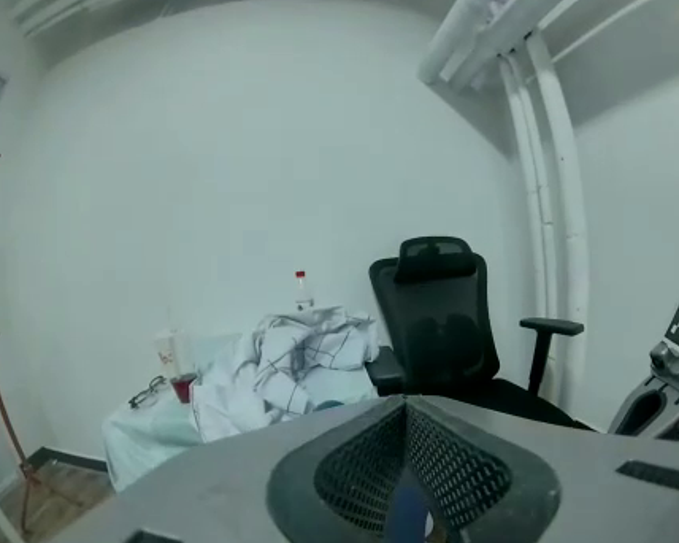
The picture puts point [349, 113] at a depth of 98.8 centimeters.
The actual distance between point [360, 218] and point [349, 113] is close to 49.6 centimeters.
From the viewpoint of this photo, point [256, 97] is 94.7 centimeters away.
